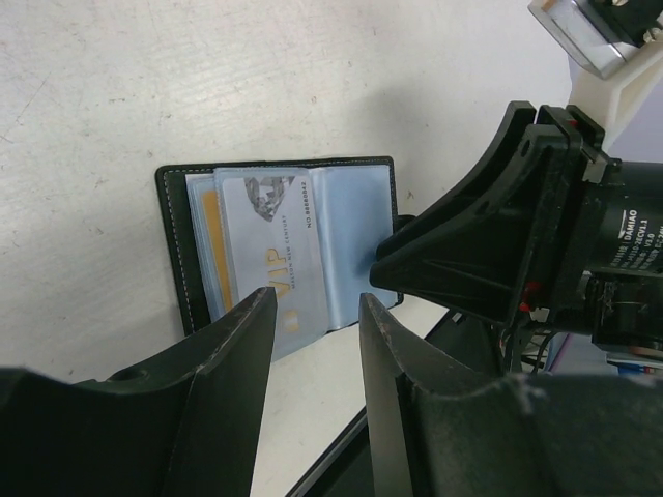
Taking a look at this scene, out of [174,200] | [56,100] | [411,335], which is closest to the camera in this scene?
[411,335]

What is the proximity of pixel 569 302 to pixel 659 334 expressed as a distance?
0.20 metres

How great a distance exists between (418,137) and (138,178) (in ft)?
0.69

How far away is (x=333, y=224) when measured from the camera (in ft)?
0.77

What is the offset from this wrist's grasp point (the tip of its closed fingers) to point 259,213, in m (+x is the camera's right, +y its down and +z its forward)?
(-0.030, -0.037, 0.053)

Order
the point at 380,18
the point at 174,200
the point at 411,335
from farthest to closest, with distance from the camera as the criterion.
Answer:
1. the point at 380,18
2. the point at 174,200
3. the point at 411,335

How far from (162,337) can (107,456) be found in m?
0.14

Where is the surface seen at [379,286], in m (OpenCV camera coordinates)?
(0.030, 0.019, 0.240)

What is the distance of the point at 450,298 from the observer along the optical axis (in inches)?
8.92

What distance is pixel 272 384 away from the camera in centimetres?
22.2

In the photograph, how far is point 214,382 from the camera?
0.252 ft

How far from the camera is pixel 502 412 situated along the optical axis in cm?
3.3

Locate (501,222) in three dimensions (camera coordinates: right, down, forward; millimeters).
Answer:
(83, -15, 194)

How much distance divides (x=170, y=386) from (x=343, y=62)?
0.795ft

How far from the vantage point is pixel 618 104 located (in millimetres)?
166

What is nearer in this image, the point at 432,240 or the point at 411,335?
the point at 411,335

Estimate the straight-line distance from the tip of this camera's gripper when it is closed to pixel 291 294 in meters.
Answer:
0.07

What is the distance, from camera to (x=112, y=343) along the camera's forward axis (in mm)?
167

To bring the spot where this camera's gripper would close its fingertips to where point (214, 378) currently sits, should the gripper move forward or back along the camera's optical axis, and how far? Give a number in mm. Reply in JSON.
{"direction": "back", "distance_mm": 73}

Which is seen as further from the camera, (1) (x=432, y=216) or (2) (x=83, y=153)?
(1) (x=432, y=216)

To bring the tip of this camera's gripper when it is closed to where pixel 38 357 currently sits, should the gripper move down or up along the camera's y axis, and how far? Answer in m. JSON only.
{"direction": "down", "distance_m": 0.022}

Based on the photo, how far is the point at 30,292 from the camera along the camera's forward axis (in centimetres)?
14.8

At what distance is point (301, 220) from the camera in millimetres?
219

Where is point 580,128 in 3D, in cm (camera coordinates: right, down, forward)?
(11.3, -5.6, 18.1)

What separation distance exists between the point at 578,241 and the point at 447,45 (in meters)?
0.23

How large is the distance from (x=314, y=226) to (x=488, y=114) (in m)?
0.26

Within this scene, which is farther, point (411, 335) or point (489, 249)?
point (489, 249)
